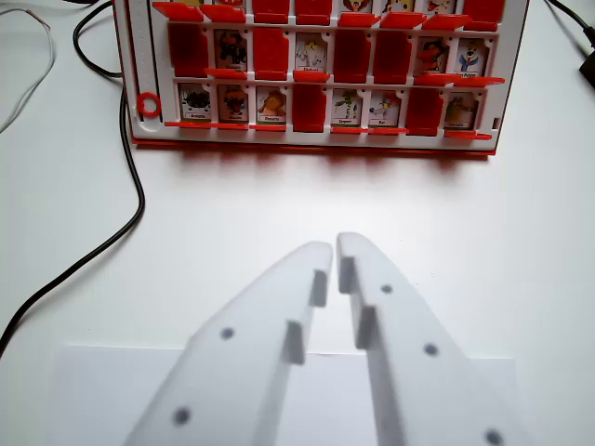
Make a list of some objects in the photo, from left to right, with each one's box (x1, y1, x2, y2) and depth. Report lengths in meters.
- white cable: [0, 8, 55, 134]; 0.302 m
- white paper sheet: [44, 346, 522, 446]; 0.196 m
- red board game: [113, 0, 528, 154]; 0.254 m

